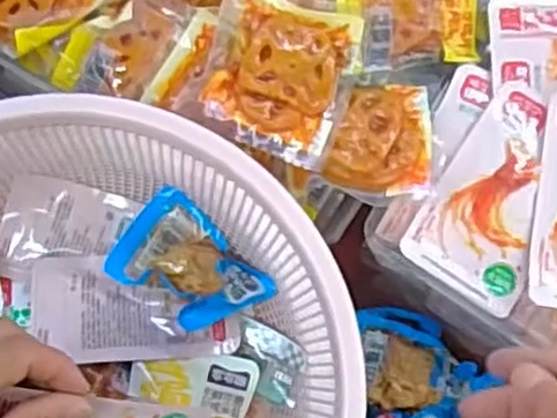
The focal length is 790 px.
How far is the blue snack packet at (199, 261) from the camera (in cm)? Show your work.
Edges: (153, 195), (266, 302)
Real span: about 9.7 cm
Apparent span = sqrt((266 - 153)^2 + (302 - 195)^2) = 156 px
Depth = focal length * real span / apparent span = 790 * 9.7 / 156 = 49.1 cm
